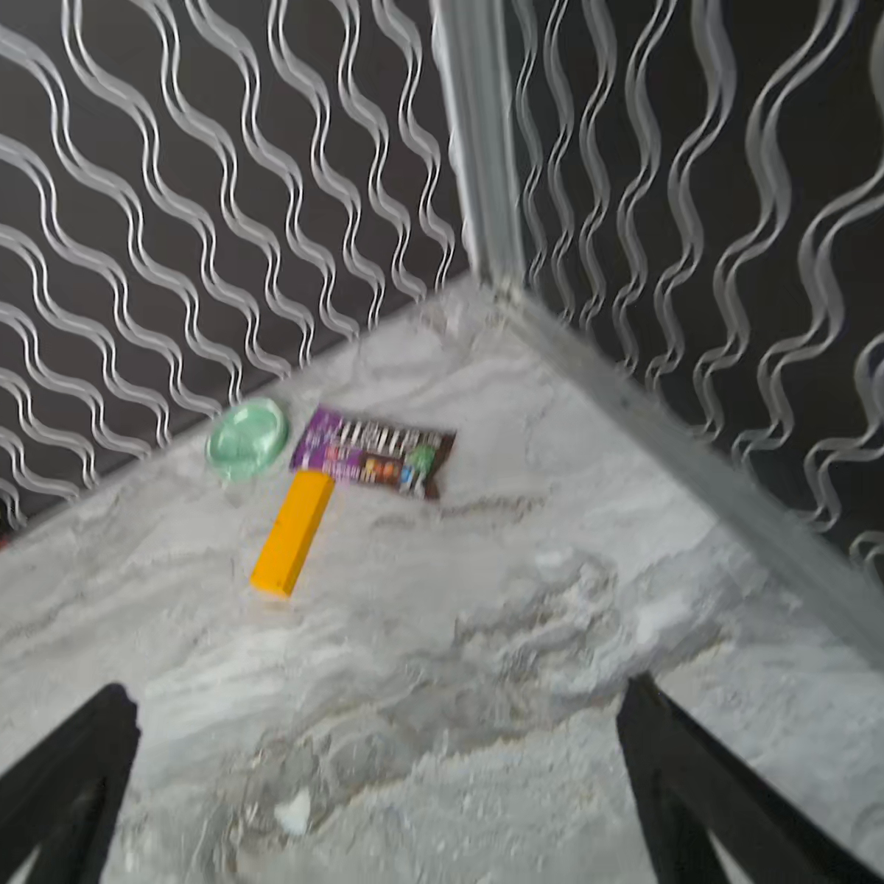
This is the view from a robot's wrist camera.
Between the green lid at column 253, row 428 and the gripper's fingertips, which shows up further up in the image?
The green lid at column 253, row 428
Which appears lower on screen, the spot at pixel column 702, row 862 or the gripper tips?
The spot at pixel column 702, row 862
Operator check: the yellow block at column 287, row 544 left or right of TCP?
Left
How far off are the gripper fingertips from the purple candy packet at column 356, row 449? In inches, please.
11.7 inches
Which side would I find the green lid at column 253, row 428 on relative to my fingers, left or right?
Left
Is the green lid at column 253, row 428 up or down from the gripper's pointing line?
Down
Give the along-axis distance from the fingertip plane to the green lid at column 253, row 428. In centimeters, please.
32.9 centimeters
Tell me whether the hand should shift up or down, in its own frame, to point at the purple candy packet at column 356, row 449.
Down
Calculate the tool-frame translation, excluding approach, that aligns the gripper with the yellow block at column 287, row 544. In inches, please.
2.4 inches to the left, then 5.7 inches down
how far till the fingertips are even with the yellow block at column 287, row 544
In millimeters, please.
225 millimeters
